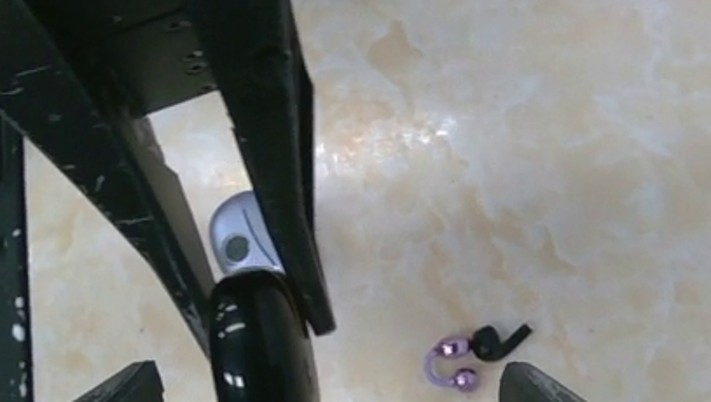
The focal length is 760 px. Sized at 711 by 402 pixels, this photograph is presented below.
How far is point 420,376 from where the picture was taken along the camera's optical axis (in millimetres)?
385

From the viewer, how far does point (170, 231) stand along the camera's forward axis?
0.601 feet

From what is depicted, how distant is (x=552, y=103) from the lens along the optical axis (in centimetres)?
41.4

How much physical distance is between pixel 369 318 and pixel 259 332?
0.228 meters

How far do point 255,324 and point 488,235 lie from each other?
24.1 centimetres

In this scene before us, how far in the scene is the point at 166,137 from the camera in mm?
464

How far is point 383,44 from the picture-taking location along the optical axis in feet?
1.473

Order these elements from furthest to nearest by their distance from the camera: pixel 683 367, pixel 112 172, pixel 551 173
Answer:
pixel 551 173, pixel 683 367, pixel 112 172

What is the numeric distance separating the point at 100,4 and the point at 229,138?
0.286 meters

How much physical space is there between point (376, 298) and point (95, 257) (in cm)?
17.5

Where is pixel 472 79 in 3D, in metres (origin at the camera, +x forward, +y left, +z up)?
(0.429, -0.065, 0.066)

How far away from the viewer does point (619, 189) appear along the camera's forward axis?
1.283 feet

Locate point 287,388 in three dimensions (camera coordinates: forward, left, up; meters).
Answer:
(0.177, 0.016, -0.045)

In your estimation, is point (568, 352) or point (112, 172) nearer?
point (112, 172)

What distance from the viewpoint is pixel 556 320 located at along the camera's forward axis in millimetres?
378

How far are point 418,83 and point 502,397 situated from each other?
31.0 centimetres

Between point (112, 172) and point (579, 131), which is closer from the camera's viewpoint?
point (112, 172)

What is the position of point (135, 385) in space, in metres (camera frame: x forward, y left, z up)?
(0.124, 0.037, -0.031)

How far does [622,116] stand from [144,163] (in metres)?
0.294

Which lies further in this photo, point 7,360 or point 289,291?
point 7,360

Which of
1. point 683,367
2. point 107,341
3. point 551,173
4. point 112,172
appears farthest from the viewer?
point 107,341

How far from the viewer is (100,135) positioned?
16.6 cm

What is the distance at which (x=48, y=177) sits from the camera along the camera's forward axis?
1.559ft
